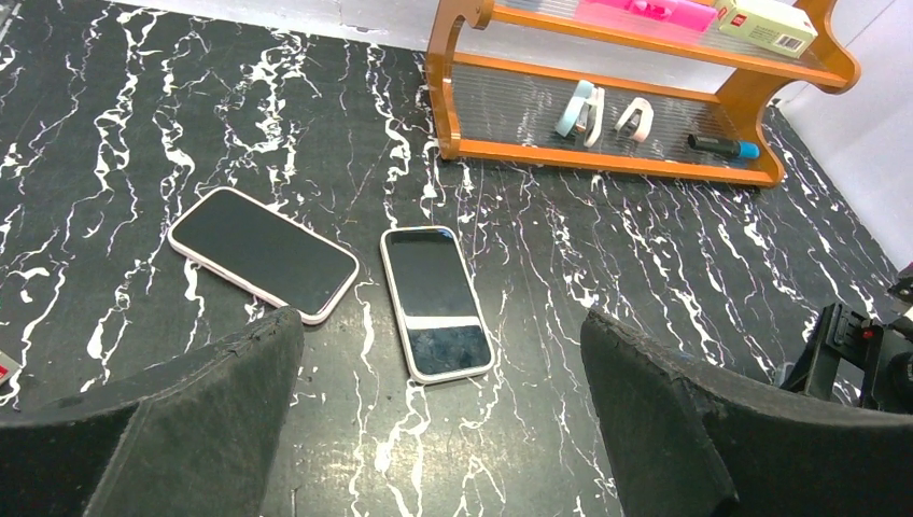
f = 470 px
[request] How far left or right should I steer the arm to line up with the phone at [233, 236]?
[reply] left 18.2 cm
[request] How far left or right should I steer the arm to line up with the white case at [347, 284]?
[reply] left 8.5 cm
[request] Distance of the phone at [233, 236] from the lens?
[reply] 39.8 cm
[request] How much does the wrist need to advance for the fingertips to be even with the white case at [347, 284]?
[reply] 16.2 cm
